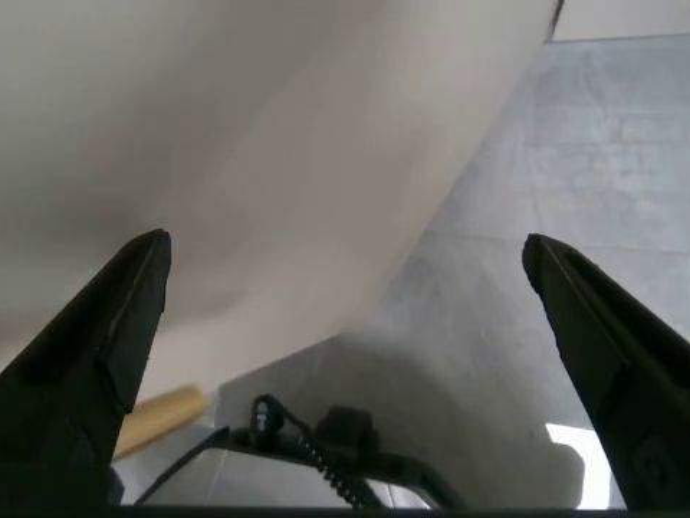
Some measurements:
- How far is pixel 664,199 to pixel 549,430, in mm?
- Straight line: 315mm.
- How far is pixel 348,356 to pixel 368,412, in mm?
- Straight line: 82mm.
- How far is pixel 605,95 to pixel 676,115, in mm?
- Straight line: 83mm.
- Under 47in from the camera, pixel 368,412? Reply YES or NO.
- YES
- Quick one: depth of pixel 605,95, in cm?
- Maybe 61.5cm.
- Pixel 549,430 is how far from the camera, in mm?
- Maybe 602mm.
